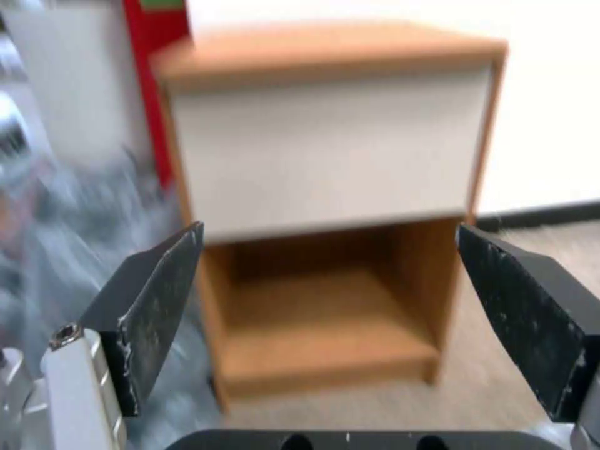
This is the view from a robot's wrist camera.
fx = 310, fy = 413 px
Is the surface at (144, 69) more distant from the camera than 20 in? Yes.
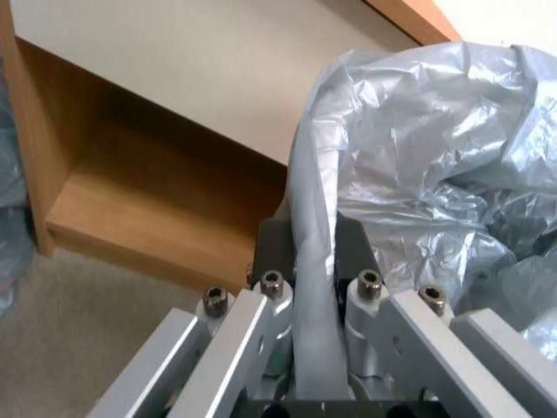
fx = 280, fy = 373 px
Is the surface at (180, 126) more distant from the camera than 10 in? Yes.
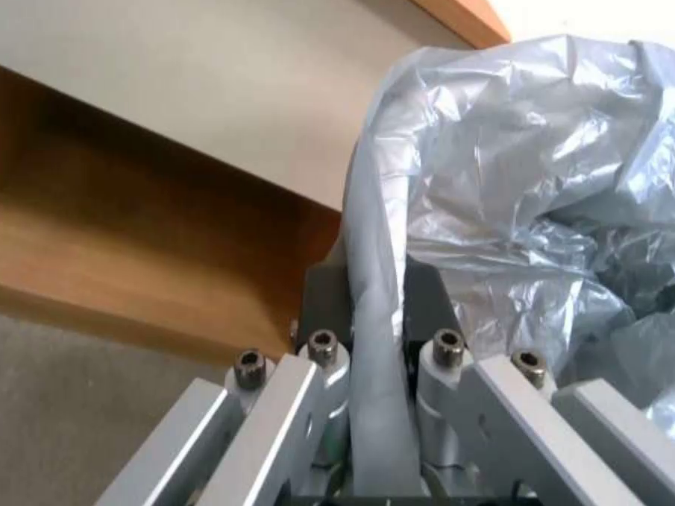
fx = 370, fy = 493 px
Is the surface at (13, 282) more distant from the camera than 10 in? Yes.
